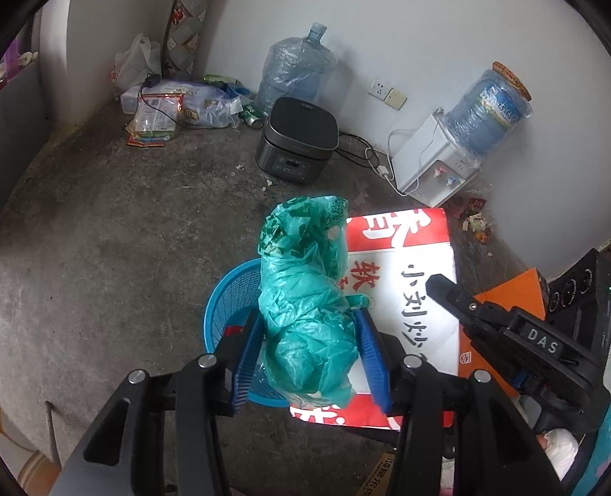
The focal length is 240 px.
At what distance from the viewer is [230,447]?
40.3 centimetres

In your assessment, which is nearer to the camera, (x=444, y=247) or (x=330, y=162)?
(x=444, y=247)

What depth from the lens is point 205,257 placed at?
59.8 centimetres

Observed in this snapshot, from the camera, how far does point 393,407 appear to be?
6.3 cm

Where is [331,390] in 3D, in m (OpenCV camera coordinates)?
(0.012, 0.065, 0.098)

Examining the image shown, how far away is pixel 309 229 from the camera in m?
0.141

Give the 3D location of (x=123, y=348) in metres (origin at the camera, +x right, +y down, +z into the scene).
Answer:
(-0.418, 0.226, 0.412)

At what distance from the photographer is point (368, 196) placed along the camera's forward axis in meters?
0.961

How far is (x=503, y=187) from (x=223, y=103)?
60.37 inches

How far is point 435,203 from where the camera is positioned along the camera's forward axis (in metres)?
1.112

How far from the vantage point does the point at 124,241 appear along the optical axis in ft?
1.710

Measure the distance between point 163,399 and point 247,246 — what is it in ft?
2.003

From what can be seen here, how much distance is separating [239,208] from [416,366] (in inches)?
27.33

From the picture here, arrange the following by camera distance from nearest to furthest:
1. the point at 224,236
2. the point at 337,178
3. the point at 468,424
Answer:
1. the point at 468,424
2. the point at 224,236
3. the point at 337,178

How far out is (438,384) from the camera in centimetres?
6.2

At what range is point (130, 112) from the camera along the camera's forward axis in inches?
26.92

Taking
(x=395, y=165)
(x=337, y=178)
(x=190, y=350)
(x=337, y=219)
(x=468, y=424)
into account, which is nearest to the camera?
(x=468, y=424)

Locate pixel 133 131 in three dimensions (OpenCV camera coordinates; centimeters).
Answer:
(-62.7, -43.1, 65.3)

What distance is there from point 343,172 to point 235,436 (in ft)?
3.231

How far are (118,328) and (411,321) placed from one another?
1.954ft

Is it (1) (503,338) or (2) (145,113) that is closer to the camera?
(1) (503,338)

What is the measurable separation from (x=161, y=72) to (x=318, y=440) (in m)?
1.489

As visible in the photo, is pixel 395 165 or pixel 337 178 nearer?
pixel 337 178
